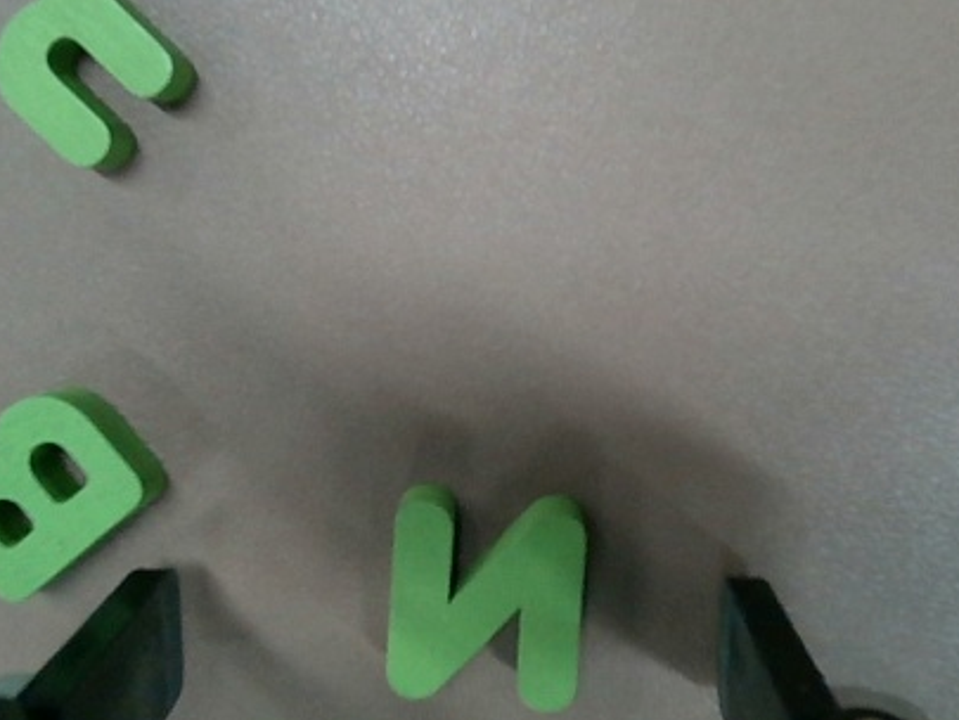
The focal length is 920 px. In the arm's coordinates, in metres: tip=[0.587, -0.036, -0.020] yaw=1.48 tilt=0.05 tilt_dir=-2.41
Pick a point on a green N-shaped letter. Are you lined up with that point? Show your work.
Green N-shaped letter: at (531, 576)
Where the gripper would land: (452, 620)
Offset right in the picture ≈ 0.015 m
Offset up in the picture ≈ 0.016 m
Picture right, in the arm's axes = (cos(yaw), sin(yaw)) = (cos(1.48), sin(1.48)) = (0.091, 0.996)
Picture up, in the arm's axes = (-sin(yaw), cos(yaw)) = (-0.996, 0.091)
Move = offset right * picture right + offset up * picture up = 0.015 * (0.091, 0.996) + 0.016 * (-0.996, 0.091) = (-0.015, 0.016) m
New position = tip + move = (0.587, -0.036) + (-0.015, 0.016) = (0.572, -0.020) m
Distance to move = sqrt((-0.015)^2 + 0.016^2) = 0.022 m
Lined up (within 0.02 m)? 0.022 >= 0.02, so no
